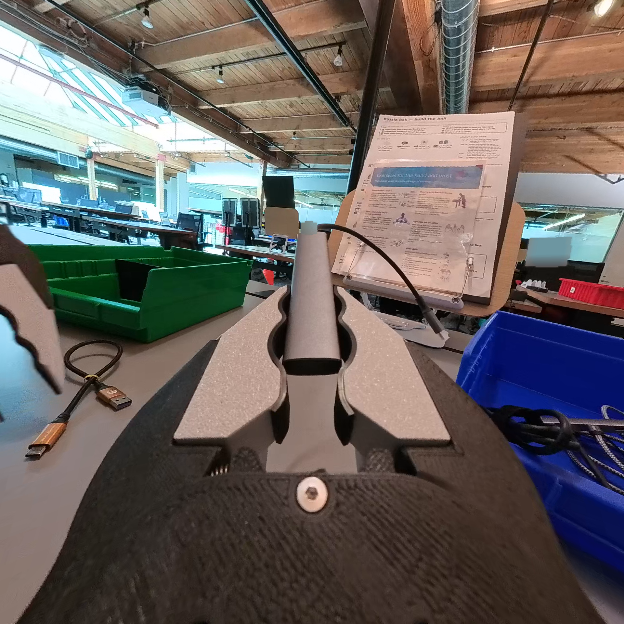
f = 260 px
From the look of it, the surface at (418, 397) is 7 cm from the camera.
The segment joining the surface at (0, 105) and the surface at (418, 397) has a length of 716 cm.
Measured from the camera, the surface at (154, 46) is 411 cm away.
In camera coordinates, the surface at (315, 263) has a depth of 14 cm.
